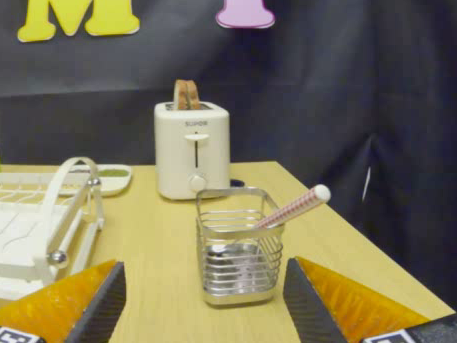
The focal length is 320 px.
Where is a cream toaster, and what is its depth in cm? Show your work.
Position in the image: (191, 131)
Opposite edges: (155, 151), (229, 150)
Size in the image = √((229 − 155)² + (151 − 150)²) = 74 px
True size ≈ 11.8 cm
Distance = focal length × true size / size in the image = 320 × 11.8 / 74 = 51.0 cm
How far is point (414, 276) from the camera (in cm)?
66.1
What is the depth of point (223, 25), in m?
0.82
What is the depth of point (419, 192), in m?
0.69
